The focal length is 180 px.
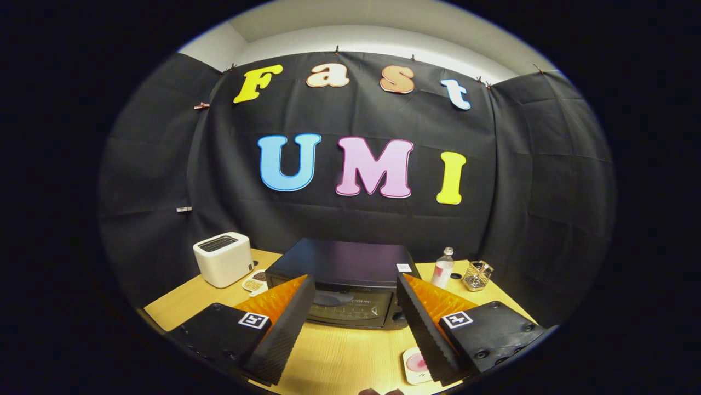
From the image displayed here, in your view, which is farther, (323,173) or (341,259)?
(323,173)

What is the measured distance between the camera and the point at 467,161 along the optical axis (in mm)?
883

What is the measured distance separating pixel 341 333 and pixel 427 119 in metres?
1.134

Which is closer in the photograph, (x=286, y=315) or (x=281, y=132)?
(x=286, y=315)

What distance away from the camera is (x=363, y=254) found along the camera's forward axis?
447mm

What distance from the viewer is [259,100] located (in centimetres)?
75.1

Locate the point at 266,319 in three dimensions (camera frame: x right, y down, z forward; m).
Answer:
(-0.044, 0.065, 0.063)

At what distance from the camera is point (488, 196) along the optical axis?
0.919m

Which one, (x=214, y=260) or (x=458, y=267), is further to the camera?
(x=458, y=267)

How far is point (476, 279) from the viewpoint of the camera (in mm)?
488

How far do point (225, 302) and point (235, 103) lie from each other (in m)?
1.172

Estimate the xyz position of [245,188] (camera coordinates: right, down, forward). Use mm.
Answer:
(-573, -97, 801)

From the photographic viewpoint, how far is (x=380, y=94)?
2.641ft

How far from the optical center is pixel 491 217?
924 millimetres

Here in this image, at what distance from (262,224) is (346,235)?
443mm

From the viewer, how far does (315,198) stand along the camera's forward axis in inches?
33.52

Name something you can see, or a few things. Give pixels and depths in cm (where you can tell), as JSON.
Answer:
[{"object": "tabletop", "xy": [350, 356]}, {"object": "toaster oven", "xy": [342, 280], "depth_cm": 32.0}, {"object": "white toaster", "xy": [223, 257], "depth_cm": 43.4}, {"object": "clear bottle", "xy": [442, 267]}, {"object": "small white dish", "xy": [416, 365]}, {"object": "wire holder", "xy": [477, 276]}]

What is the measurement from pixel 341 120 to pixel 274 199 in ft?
1.868
